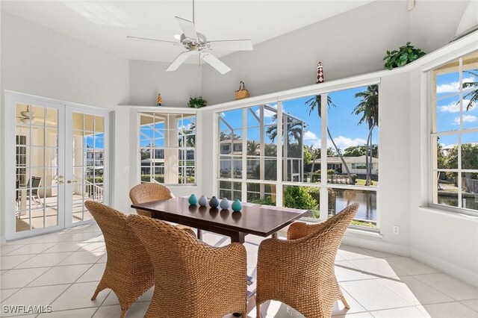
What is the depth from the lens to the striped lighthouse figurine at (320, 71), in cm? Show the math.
Opposite edges: (320, 61), (320, 83)
Real span parallel to the image plane ≈ 33.0 cm
Apparent span = 83 - 61 = 22 px
Focal length ≈ 230 px
Distance = focal length × real span / apparent span = 230 × 33.0 / 22 = 345.0 cm
